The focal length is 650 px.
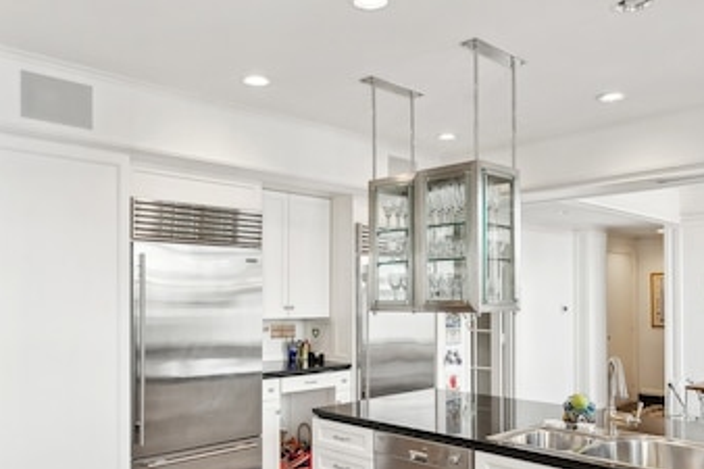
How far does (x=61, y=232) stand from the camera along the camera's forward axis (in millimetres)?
3561

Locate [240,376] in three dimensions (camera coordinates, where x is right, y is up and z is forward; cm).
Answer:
(-76, -97, 436)

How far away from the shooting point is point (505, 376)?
6.78 m

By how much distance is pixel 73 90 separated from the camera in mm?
3596

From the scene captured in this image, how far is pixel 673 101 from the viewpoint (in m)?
4.06

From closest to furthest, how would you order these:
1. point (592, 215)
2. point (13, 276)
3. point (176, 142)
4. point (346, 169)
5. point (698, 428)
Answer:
1. point (698, 428)
2. point (13, 276)
3. point (176, 142)
4. point (346, 169)
5. point (592, 215)

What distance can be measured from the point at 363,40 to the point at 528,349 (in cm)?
487

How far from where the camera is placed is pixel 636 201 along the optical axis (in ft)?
22.6

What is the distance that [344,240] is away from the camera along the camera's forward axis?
17.4ft

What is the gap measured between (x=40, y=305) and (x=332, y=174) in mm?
2237

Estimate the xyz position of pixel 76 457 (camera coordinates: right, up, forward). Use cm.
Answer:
(-152, -123, 349)

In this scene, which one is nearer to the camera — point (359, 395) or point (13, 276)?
point (13, 276)

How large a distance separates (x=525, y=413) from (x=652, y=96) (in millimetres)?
2084

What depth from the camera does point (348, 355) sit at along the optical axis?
5.20m

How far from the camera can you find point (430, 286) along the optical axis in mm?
3482

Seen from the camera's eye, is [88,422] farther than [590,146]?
No

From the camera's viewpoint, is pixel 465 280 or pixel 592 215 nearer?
pixel 465 280

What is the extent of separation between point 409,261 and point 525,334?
404 centimetres

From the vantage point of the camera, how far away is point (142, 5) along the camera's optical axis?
2.91 metres

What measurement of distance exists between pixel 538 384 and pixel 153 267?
4.96 m

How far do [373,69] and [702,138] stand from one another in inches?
84.0

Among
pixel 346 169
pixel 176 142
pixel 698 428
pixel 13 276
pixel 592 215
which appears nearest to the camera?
pixel 698 428

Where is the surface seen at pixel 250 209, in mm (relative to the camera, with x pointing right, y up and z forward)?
(-698, 155, 4575)
